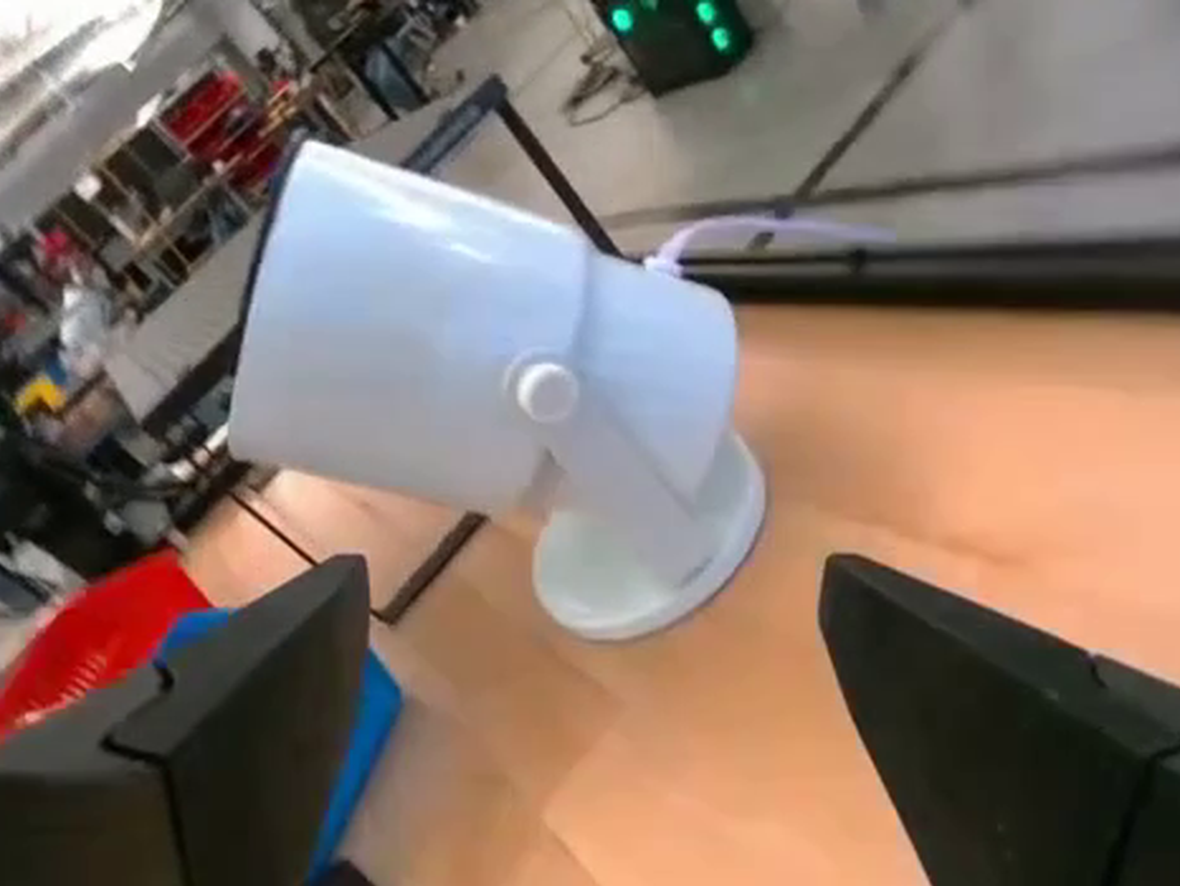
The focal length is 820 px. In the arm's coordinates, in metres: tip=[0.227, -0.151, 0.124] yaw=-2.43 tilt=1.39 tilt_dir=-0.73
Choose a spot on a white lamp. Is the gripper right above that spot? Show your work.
White lamp: pixel (507, 393)
Where the gripper would land: below the image
Error right in the image ≈ -0.038 m
Error up in the image ≈ 0.125 m
Image right, in the arm's axes = (cos(yaw), sin(yaw)) = (cos(-2.43), sin(-2.43)) = (-0.757, -0.653)
Image up, in the arm's axes = (-sin(yaw), cos(yaw)) = (0.653, -0.757)
Move = error right × image right + error up × image up = -0.038 × (-0.757, -0.653) + 0.125 × (0.653, -0.757) = (0.110, -0.070) m
New position = tip + move = (0.227, -0.151) + (0.110, -0.070) = (0.337, -0.221) m
Length of the move = √(0.110² + (-0.070)²) = 0.130 m
Lined up (within 0.02 m)? 0.130 ≥ 0.02, so no
